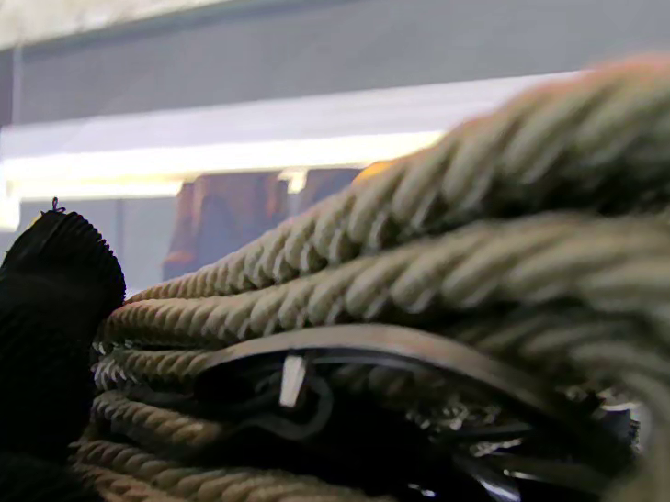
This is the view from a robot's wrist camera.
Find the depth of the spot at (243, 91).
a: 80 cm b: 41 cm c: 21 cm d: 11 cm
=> b
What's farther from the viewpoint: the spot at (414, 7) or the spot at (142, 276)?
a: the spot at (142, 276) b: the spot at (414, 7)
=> a
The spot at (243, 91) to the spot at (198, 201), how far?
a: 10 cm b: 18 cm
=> a
